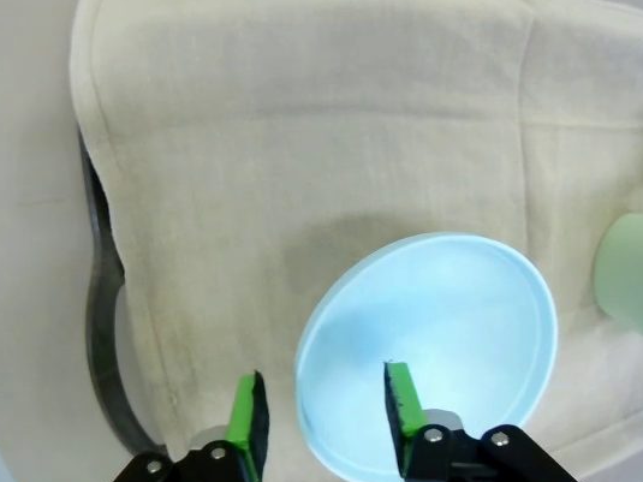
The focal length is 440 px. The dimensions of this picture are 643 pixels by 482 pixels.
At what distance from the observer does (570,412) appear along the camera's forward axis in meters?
0.237

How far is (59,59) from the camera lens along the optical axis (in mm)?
149

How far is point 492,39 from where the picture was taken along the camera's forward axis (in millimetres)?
181

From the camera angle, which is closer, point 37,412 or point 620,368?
point 37,412

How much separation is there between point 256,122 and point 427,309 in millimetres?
106

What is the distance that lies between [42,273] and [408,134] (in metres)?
0.173

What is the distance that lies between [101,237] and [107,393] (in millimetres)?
75

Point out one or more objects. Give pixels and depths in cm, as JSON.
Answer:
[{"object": "bowl", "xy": [445, 349], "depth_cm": 18.7}]

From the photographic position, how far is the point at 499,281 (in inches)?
7.09

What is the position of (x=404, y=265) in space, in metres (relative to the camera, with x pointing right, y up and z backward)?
(0.033, -0.010, -0.173)

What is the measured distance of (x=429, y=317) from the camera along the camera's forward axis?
0.599ft

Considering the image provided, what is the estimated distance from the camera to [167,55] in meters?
0.159

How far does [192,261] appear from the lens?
175 mm

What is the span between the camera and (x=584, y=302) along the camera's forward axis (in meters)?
0.226

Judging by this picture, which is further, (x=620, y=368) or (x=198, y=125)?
(x=620, y=368)

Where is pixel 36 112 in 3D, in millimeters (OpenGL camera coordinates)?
(-119, 54, -151)

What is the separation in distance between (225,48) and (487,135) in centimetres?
12.5
